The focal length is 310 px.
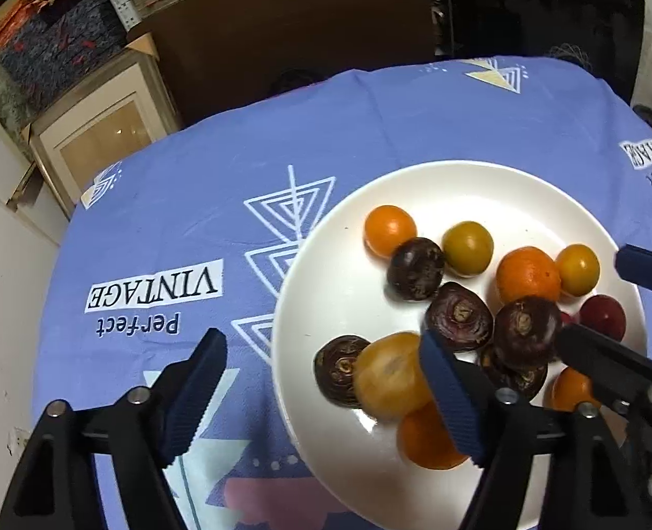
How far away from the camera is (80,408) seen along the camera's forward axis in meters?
0.202

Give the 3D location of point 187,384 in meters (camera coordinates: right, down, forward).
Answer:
(-0.040, 0.035, 0.079)

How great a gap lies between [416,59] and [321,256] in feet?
2.949

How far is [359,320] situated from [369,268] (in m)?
0.037

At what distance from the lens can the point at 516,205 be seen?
0.679 ft

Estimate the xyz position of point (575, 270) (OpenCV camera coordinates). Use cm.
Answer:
(16.0, 0.5, 15.3)

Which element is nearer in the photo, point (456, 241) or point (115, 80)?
point (456, 241)

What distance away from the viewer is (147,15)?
0.577m

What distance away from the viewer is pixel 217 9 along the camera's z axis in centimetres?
60.0

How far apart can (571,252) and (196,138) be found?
1.373ft

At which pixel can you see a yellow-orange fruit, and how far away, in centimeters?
(390, 374), 13.8 centimeters

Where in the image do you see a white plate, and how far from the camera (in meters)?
[337,275], 0.208 meters

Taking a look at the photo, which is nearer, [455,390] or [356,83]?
[455,390]

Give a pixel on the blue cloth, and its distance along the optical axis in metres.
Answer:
[165, 235], 0.285 metres

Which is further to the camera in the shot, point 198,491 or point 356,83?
point 356,83

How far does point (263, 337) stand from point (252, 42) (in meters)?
0.850

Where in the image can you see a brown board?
(286, 38)

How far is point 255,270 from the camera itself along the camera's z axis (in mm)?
244

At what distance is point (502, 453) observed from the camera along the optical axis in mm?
52

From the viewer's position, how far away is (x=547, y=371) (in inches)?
5.59

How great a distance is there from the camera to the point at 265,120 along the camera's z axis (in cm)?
34.4

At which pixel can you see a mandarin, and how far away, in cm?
(527, 275), 15.2 cm
